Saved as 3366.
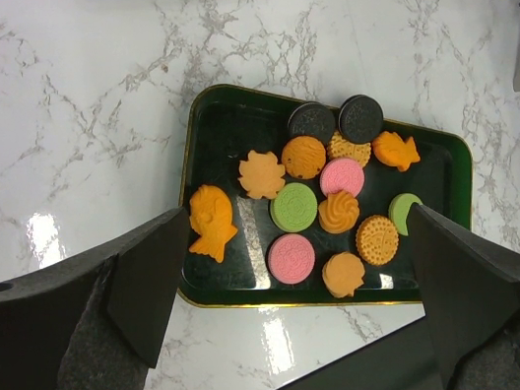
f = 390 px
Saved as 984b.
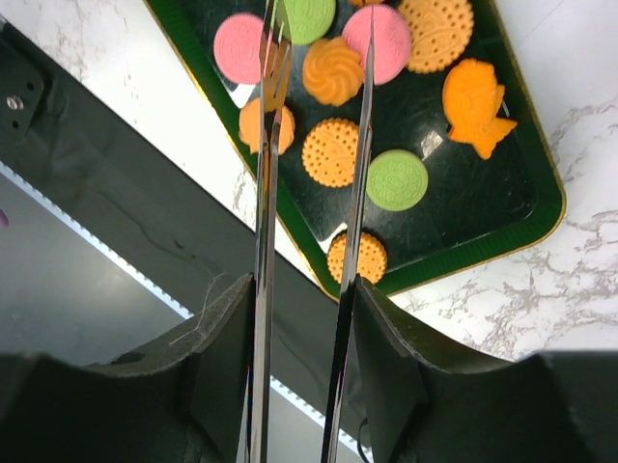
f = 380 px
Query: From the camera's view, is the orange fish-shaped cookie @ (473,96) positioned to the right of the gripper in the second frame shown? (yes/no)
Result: yes
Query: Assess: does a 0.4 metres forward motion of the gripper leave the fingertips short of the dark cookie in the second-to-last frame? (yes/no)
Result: no
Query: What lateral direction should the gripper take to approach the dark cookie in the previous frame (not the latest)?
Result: right
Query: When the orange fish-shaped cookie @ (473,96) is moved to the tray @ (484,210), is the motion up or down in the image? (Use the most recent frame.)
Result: down
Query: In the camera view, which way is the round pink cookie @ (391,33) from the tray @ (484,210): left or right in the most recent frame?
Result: left
